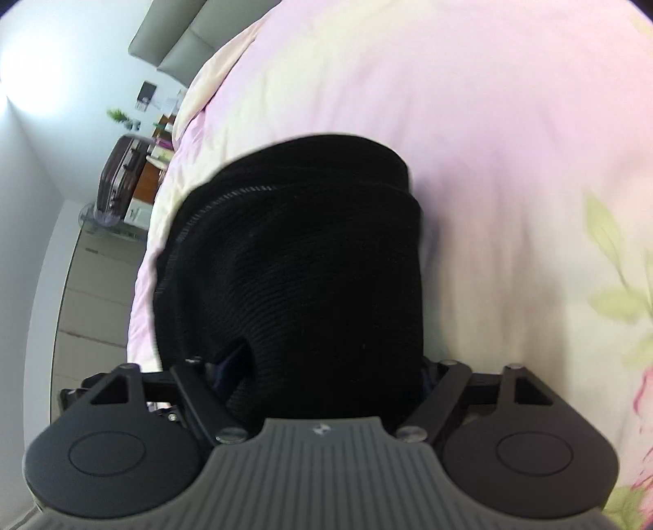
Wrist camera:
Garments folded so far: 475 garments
(1) For this image, determine the depth of point (315, 71). Roughly is fine.
Solution: 0.38 m
(2) In this image, which is closer: the suitcase at (123, 171) or the bedspread at (490, 122)?
Solution: the bedspread
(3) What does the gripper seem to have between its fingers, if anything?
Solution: A folded black piece of fabric
(4) Let me check the distance from the bedspread at (490, 122) to point (136, 495). Roughly is fine.
Solution: 0.25 m
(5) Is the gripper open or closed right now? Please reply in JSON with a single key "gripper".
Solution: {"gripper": "open"}
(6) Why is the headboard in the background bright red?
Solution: It isn't red; it's grey.
(7) how far is it the suitcase at (123, 171) to point (260, 25)
Roughly is fine.
Solution: 1.50 m
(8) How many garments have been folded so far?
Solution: 475 garments
